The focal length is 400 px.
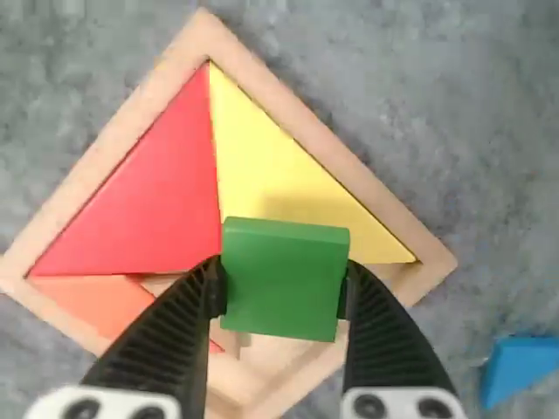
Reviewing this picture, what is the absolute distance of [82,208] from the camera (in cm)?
14.2

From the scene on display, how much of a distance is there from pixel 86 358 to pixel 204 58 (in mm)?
132

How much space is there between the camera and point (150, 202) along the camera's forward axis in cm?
14.2

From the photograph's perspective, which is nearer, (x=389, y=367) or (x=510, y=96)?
(x=389, y=367)

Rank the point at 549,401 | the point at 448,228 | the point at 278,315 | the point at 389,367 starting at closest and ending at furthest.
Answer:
1. the point at 389,367
2. the point at 278,315
3. the point at 448,228
4. the point at 549,401

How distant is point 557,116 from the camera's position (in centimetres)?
14.5

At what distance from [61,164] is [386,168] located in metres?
0.12

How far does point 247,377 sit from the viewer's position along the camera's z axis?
0.17 meters

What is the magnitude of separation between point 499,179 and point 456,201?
1.7 cm

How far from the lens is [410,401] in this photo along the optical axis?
0.07 meters

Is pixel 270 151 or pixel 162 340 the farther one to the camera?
pixel 270 151

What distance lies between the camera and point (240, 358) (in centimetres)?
16.9

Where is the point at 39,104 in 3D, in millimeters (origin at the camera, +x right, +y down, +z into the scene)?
(-81, -35, 137)

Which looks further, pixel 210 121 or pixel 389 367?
pixel 210 121

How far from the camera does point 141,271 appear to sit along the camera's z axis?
0.15 metres

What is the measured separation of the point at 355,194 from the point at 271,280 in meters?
0.05

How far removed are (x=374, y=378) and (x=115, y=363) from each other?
0.05m

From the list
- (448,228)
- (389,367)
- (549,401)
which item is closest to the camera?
(389,367)

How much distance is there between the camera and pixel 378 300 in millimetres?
107

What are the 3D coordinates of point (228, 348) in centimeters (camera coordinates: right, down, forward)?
(-1.9, 5.8, 16.1)

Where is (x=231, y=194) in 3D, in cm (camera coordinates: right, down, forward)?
(-1.5, -0.4, 14.2)

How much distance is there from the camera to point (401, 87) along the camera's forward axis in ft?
0.46

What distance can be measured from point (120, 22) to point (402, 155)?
0.11 meters
